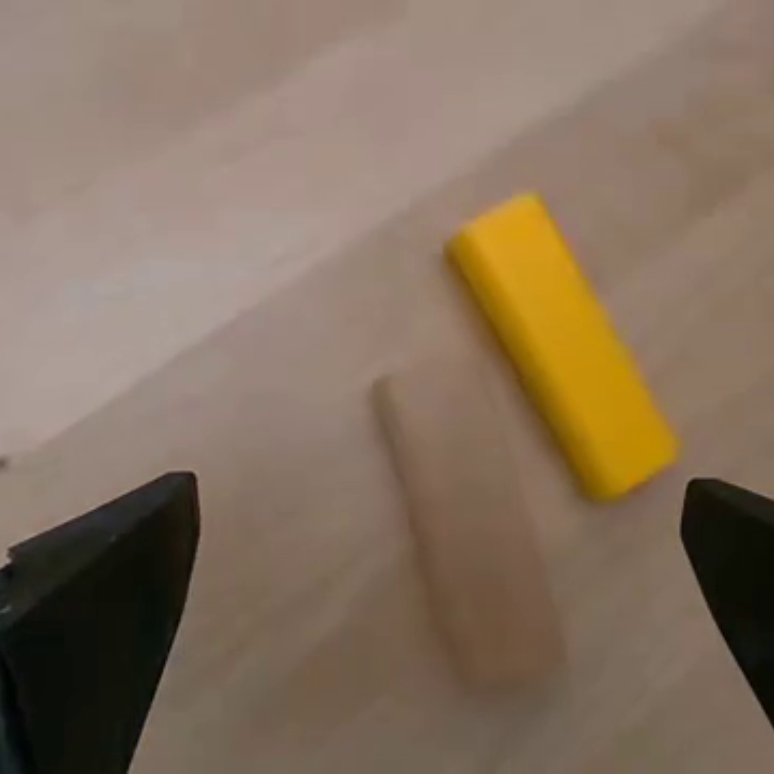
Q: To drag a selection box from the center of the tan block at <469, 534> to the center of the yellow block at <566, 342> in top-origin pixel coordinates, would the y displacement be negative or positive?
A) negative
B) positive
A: A)
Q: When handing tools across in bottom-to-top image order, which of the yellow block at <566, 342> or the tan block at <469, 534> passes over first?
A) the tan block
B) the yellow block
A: A)
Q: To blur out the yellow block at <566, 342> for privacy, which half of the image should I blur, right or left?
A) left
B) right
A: B)
